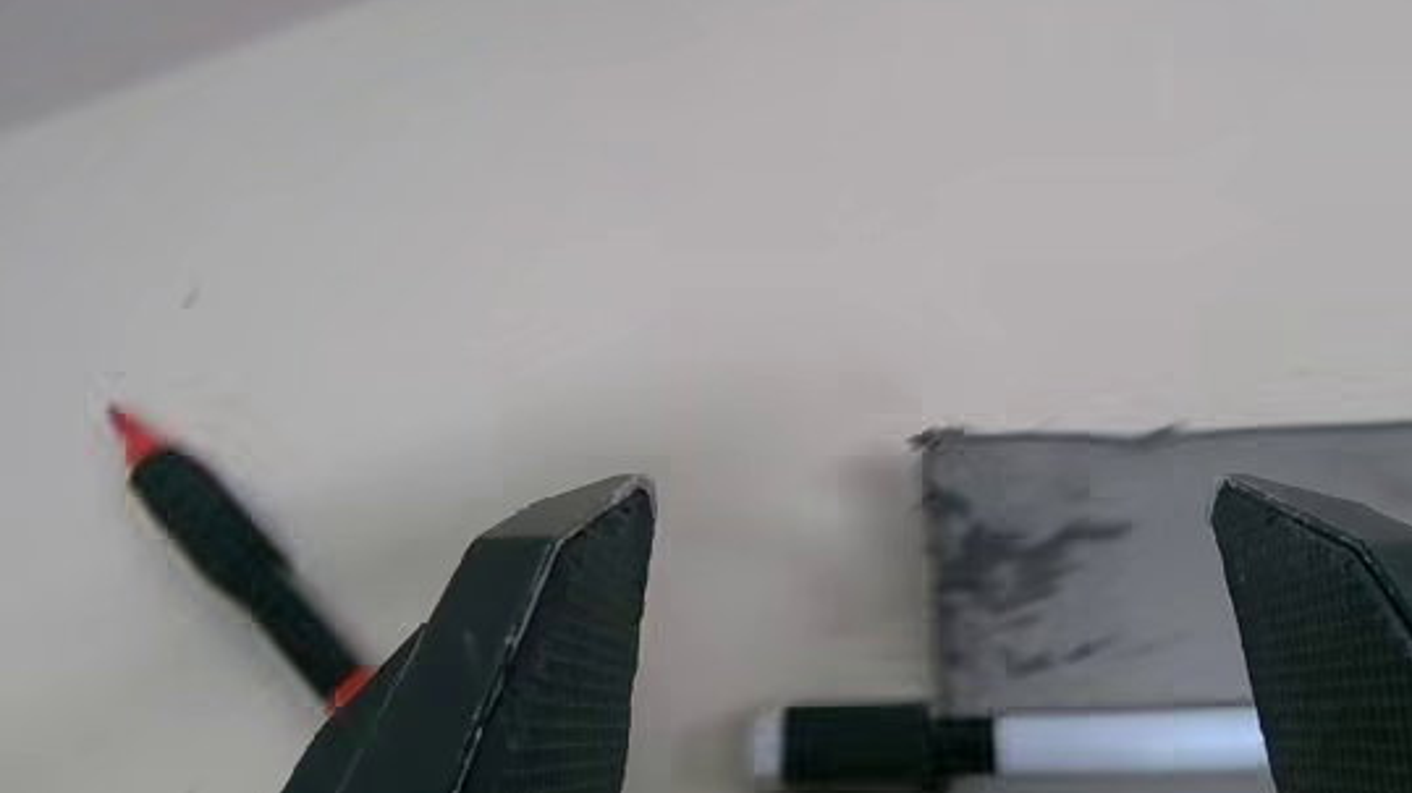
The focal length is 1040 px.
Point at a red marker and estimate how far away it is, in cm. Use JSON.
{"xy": [231, 550], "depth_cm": 21.4}
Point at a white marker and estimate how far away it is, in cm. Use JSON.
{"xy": [1009, 747], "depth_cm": 17.0}
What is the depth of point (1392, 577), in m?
0.07
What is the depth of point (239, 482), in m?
0.23
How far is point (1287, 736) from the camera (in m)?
0.09
